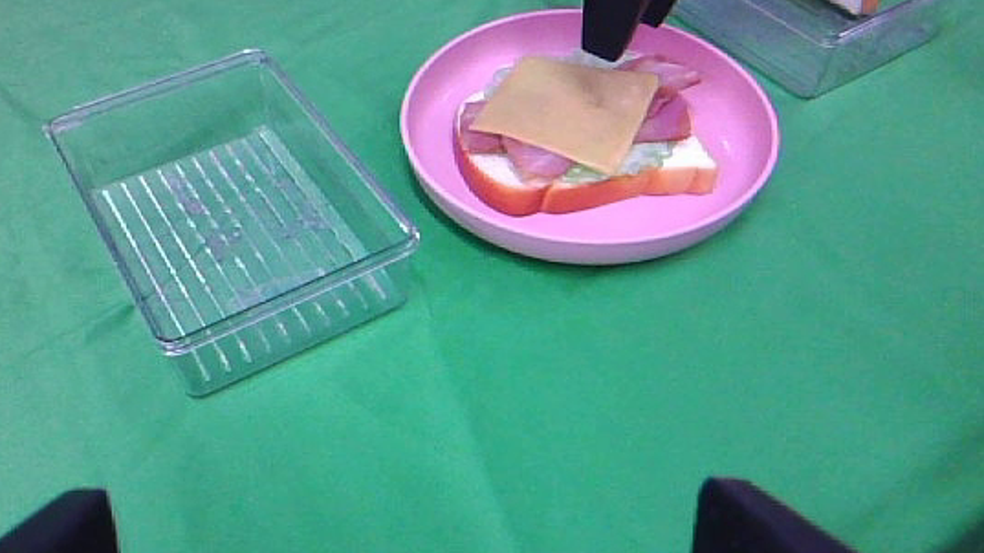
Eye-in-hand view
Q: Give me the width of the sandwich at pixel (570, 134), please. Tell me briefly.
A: Something like 13.3 cm.
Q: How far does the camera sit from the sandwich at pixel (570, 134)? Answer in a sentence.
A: I'd say 50.5 cm.
